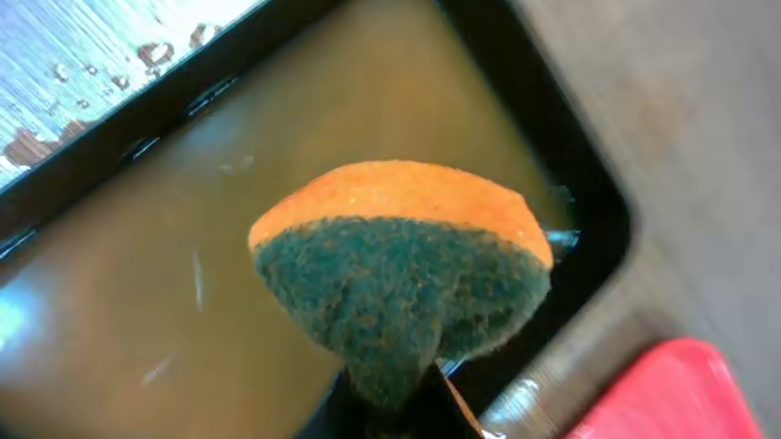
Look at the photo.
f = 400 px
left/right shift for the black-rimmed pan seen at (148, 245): left by 99 millimetres
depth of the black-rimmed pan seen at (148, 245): 162 millimetres
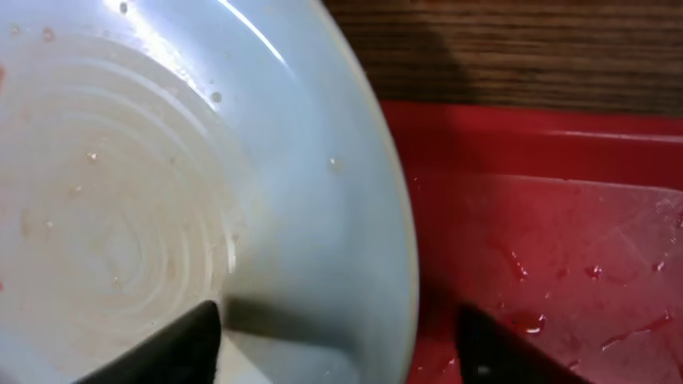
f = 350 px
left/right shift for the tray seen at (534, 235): right by 53 millimetres
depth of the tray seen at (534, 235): 93 millimetres
